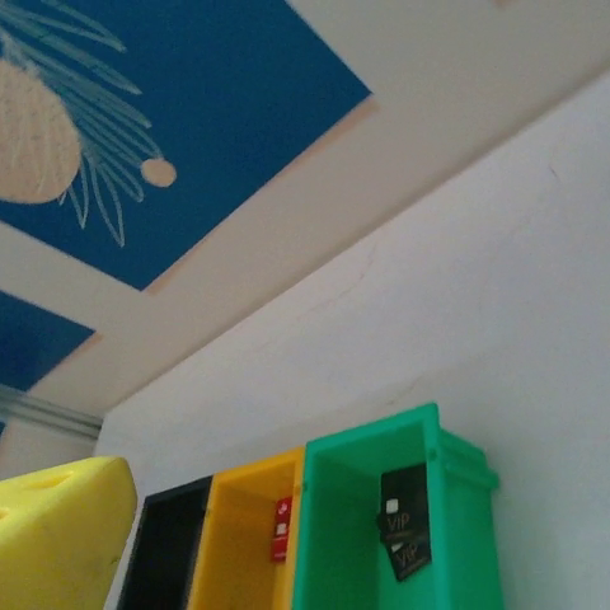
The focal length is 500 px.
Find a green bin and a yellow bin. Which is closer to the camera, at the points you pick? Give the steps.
Green bin: at (343, 564), depth ≈ 35.1 cm
Yellow bin: at (237, 575), depth ≈ 41.6 cm
Comparison: 35.1 < 41.6
Answer: green bin
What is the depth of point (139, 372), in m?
0.828
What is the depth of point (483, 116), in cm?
50.2
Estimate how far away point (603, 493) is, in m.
0.302
